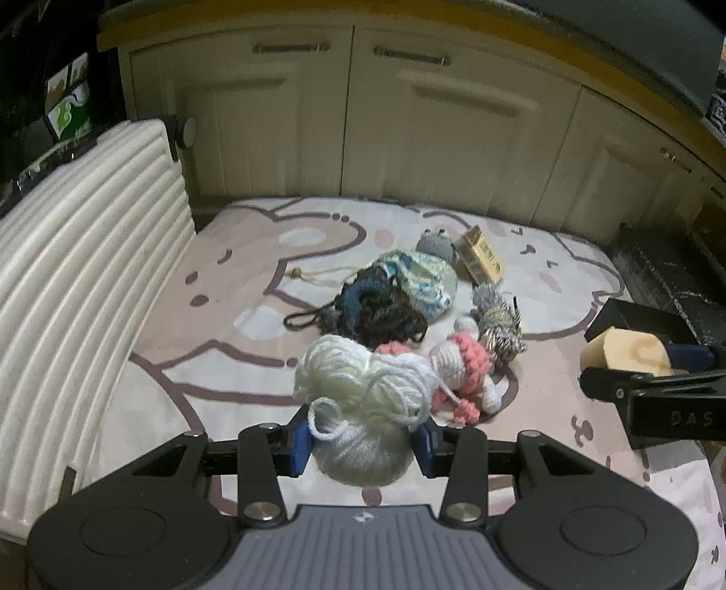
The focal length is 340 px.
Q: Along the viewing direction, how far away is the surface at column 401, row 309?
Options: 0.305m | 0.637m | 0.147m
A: 0.305m
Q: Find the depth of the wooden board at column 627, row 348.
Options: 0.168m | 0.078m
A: 0.168m
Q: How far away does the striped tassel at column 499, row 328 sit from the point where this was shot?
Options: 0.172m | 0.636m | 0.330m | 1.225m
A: 0.330m
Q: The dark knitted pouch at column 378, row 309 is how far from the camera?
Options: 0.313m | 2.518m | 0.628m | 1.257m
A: 0.313m
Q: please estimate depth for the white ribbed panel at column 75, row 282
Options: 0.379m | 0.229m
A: 0.229m
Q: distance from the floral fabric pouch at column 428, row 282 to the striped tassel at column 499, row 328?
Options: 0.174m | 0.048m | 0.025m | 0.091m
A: 0.091m
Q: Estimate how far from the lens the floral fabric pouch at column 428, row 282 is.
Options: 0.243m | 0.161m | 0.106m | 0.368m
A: 0.368m
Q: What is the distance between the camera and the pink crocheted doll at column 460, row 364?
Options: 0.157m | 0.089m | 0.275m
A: 0.275m
